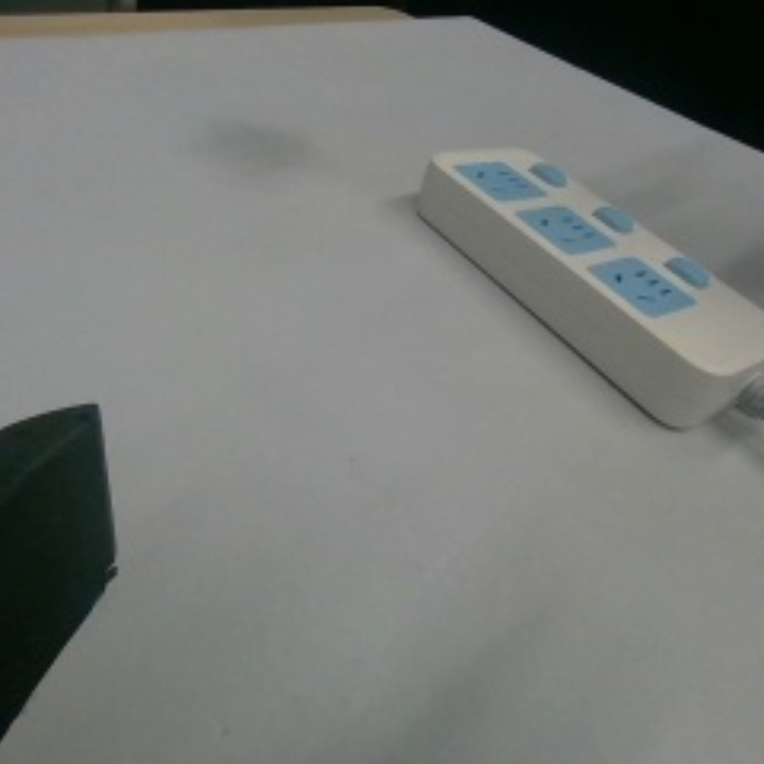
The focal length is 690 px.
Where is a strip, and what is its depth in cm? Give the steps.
Position in the image: (600, 275)
Edge pixels: (432, 165), (742, 387)
Size in pixels = √((742 - 432)² + (387 - 165)²) = 381 px
Actual size ≈ 16.2 cm
Distance from the camera = focal length · actual size / size in pixels = 690 · 16.2 / 381 = 29.3 cm
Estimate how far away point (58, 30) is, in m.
0.408
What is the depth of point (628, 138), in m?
0.493
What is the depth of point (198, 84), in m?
0.392
